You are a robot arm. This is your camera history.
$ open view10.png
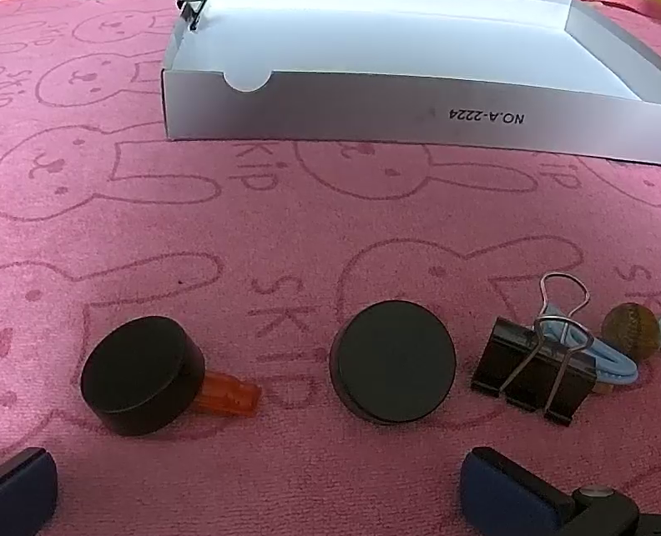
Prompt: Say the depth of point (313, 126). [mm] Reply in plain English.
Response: 276 millimetres, roughly.

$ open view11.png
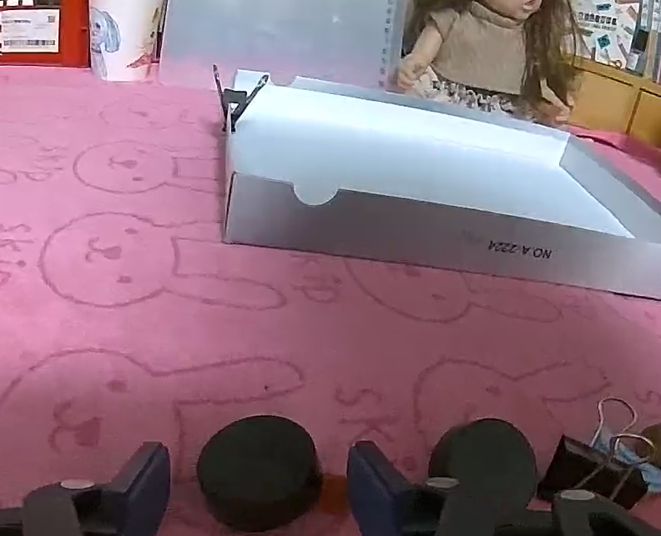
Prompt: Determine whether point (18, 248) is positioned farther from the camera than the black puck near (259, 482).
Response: Yes.

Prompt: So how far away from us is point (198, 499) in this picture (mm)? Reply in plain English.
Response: 163 millimetres, roughly.

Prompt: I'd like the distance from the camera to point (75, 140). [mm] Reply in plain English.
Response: Looks like 371 millimetres.

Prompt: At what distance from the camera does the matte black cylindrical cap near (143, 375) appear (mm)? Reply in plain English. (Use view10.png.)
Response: Around 155 millimetres.

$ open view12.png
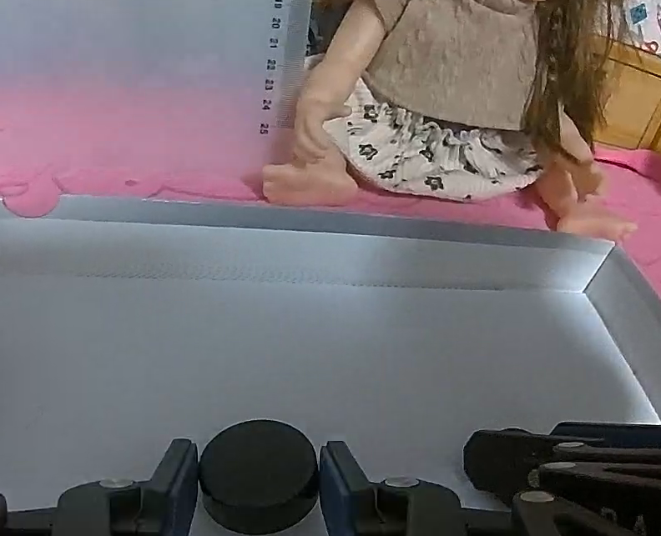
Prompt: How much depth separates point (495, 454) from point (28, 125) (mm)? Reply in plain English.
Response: Point (28, 125) is farther by 80 millimetres.

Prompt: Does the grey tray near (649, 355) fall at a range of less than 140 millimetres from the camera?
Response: No.

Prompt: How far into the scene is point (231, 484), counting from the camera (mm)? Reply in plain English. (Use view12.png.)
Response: About 158 millimetres.

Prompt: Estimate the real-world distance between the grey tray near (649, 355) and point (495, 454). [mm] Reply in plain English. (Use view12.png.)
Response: I'd say 121 millimetres.

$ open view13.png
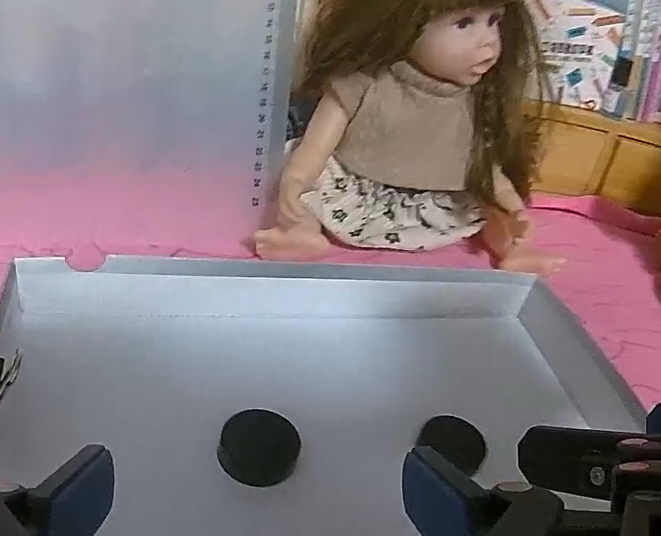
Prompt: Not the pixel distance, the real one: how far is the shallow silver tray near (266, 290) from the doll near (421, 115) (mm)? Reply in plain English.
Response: About 164 millimetres apart.

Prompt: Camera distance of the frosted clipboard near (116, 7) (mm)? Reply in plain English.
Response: The camera is 330 millimetres from the frosted clipboard near (116, 7).

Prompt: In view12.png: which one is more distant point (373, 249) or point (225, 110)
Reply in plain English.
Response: It's point (225, 110).

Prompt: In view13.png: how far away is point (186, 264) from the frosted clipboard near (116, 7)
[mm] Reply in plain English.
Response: Close to 165 millimetres.

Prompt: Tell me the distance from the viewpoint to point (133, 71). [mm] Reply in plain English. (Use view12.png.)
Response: 271 millimetres.

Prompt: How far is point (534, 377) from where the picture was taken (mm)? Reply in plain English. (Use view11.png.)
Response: The depth is 248 millimetres.

